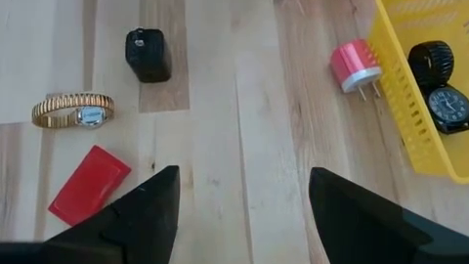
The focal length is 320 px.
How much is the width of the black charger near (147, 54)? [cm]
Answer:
roughly 3.7 cm
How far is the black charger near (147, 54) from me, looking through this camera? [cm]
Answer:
roughly 26.0 cm
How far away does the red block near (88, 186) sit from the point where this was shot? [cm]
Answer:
roughly 25.3 cm
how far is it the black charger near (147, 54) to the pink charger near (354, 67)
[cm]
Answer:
roughly 17.0 cm
